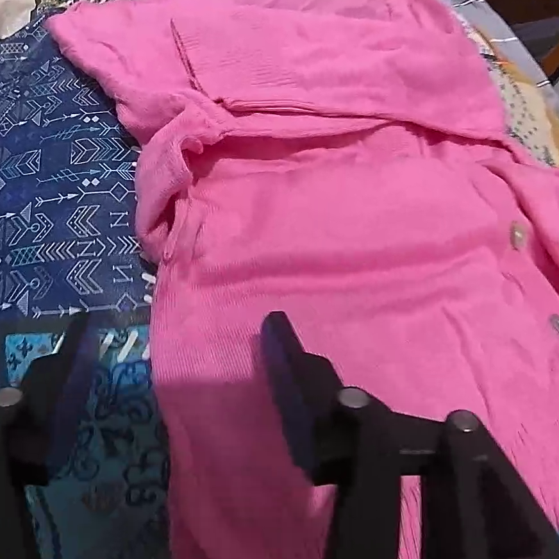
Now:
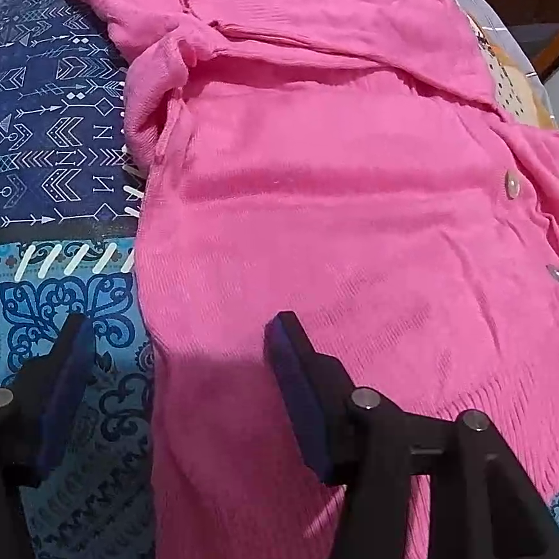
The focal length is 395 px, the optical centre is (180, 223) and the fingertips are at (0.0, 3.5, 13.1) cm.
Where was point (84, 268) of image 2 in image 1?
[109, 356]
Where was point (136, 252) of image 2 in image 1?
[152, 336]
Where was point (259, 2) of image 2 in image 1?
[264, 65]
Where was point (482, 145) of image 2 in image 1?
[490, 204]
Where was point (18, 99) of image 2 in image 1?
[36, 186]
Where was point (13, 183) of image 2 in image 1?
[40, 275]
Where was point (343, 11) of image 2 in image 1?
[349, 66]
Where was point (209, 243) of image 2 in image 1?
[219, 327]
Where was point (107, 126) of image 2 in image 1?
[123, 212]
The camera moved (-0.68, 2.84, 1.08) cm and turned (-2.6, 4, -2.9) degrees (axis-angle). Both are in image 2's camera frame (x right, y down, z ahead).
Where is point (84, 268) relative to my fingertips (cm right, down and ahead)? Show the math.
In image 1: (109, 356)
Lens distortion: too large to triangulate
Depth by eye ≈ 13.9 cm
Right of the camera = (x - centre x) × depth / focal length = (84 - 180) × 13.9 / 395 = -3.4 cm
Down from the camera = (y - centre y) × depth / focal length = (268 - 223) × 13.9 / 395 = 1.6 cm
From the fingertips = (right, down, depth) - fingertips = (-3.4, 1.6, 13.9) - (0.0, 3.5, 13.1) = (-3.4, -1.9, 0.8) cm
Between the fingers? maybe
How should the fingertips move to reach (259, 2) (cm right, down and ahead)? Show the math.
In image 1: (264, 65)
Lens distortion: too large to triangulate
Depth by eye ≈ 19.1 cm
Right of the camera ≈ 4.4 cm
Down from the camera ≈ -12.2 cm
From the fingertips = (right, down, depth) - fingertips = (4.4, -12.2, 19.1) - (0.0, 3.5, 13.1) = (4.4, -15.7, 6.0) cm
Between the fingers? no
